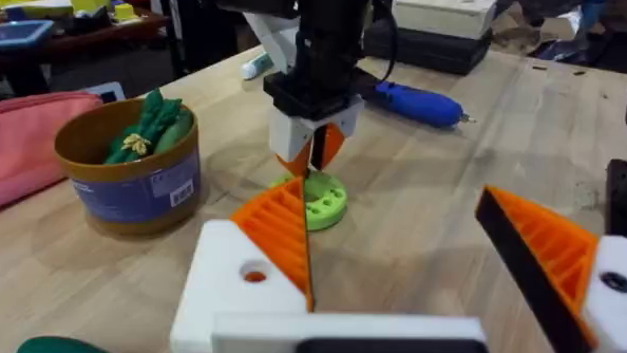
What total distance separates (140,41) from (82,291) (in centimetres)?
387.5

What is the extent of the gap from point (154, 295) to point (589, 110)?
0.706 m

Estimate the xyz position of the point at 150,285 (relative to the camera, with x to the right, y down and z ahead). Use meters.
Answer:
(-0.149, 0.100, 0.347)

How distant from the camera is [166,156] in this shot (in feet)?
1.149

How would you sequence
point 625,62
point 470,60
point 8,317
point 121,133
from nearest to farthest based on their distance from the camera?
point 8,317
point 121,133
point 470,60
point 625,62

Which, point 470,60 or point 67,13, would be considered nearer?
point 470,60

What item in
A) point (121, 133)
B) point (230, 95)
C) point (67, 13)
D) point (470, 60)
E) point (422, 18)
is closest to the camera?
point (121, 133)

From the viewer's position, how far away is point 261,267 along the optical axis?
5.92 inches

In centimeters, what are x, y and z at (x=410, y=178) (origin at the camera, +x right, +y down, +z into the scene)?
(12.2, 0.2, 48.9)

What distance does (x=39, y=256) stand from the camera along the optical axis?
37.4 cm

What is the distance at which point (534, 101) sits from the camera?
672 mm

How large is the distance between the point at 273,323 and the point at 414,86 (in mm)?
671

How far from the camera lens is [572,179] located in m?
0.493

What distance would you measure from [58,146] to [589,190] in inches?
23.25

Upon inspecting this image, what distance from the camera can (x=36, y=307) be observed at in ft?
1.074

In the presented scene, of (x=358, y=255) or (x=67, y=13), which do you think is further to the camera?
(x=67, y=13)

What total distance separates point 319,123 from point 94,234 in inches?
10.42

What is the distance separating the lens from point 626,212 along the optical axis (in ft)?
1.394

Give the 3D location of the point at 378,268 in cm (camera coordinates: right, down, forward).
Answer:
(6.2, 8.8, 36.9)

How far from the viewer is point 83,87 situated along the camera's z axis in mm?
2802

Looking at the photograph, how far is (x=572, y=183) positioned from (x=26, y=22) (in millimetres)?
1606

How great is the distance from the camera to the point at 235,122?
23.76 inches

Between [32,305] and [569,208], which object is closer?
[32,305]
